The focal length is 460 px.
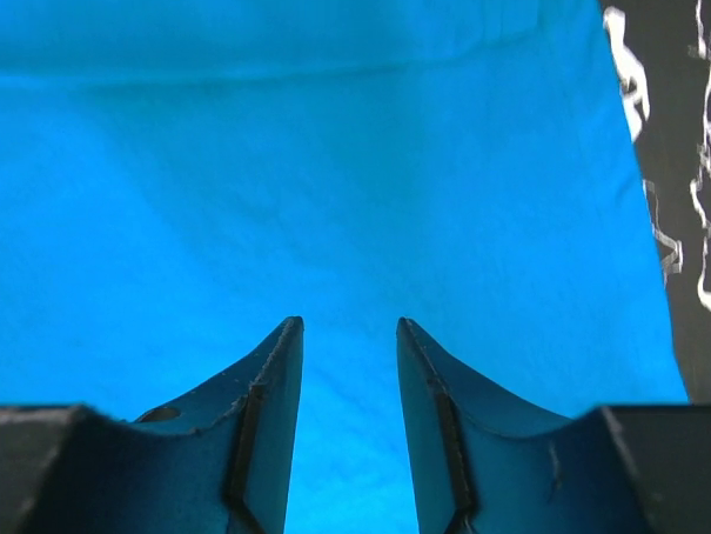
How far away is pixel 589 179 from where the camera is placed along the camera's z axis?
202 mm

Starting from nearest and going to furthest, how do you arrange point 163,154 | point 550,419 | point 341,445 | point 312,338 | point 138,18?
point 550,419, point 138,18, point 163,154, point 312,338, point 341,445

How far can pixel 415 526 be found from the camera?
28.2 centimetres

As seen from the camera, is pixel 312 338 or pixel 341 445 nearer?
pixel 312 338

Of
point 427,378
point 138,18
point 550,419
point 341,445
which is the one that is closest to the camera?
point 550,419

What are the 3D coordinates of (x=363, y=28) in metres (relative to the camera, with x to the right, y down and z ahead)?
(0.003, -0.092, 0.177)

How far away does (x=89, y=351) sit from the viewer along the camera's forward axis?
230 mm

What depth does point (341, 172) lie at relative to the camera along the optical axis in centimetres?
20.0

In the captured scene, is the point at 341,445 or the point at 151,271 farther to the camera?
the point at 341,445

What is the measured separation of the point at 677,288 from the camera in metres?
0.23

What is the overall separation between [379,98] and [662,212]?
0.14 meters

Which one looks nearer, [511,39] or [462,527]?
[462,527]

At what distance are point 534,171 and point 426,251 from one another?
0.06 m

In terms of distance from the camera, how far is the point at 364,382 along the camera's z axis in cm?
23.9

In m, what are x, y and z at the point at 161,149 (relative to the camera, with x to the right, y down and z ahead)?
(-0.082, -0.050, 0.195)

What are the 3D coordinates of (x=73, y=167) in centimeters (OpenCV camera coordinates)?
(-12.2, -4.3, 19.7)

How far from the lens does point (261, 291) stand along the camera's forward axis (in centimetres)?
21.9

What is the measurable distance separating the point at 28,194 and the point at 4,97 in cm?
4.0

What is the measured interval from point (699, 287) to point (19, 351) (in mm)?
342

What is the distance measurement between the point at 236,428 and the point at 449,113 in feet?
0.53

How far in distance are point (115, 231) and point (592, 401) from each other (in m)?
0.26

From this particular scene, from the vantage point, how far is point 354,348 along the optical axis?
23.2 centimetres

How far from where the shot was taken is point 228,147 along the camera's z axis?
0.20 meters
